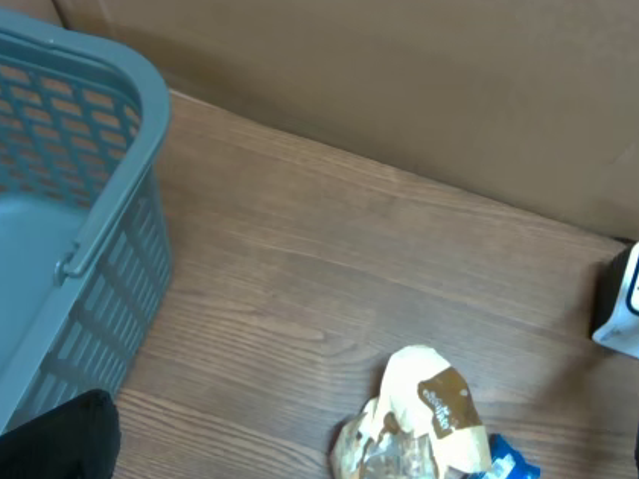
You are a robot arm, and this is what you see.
Range to the point at (190,324)? [centimetres]
Roughly 57.6 cm.

Which is the far one, the point at (481,181) or the point at (563,46)?
The point at (481,181) is the farther one.

Give me the depth of the point at (633,116). [centimetres]
48.7 cm.

The point at (486,34) is how far from the camera? [centimetres]
Roughly 47.8 cm from the viewpoint.

Looking at this photo, what's the depth of the point at (184,219)? [centimetres]
Maybe 63.6 cm.

Along the viewing direction, how far away is the point at (429,415)? [centimetres]
Looks like 49.2 cm.

Tell me how far it is between the point at (190,324) and the point at (563,46). [centimetres]
48.9 cm

